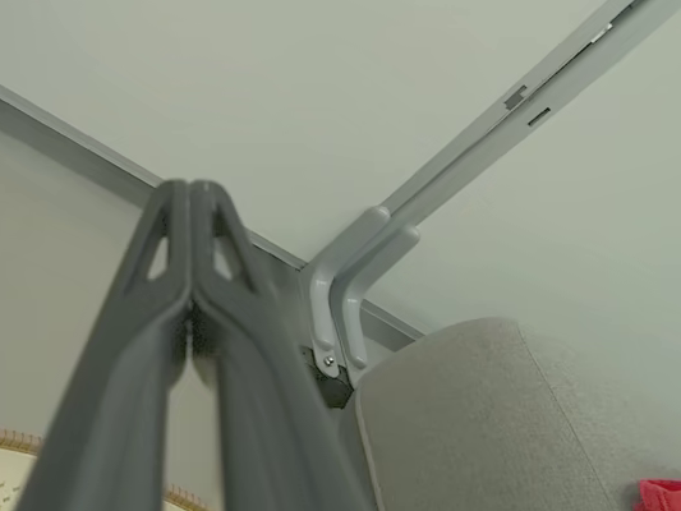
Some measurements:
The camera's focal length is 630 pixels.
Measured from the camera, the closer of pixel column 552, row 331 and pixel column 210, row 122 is pixel column 210, row 122.
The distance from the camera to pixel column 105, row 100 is 79.2 cm.
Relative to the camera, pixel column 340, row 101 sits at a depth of 86.9 cm.
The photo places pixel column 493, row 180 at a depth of 101.3 cm.
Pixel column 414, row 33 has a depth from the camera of 82.4 cm.
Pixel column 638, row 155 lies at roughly 102.6 cm from the camera.
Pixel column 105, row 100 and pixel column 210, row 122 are 14.9 cm apart.
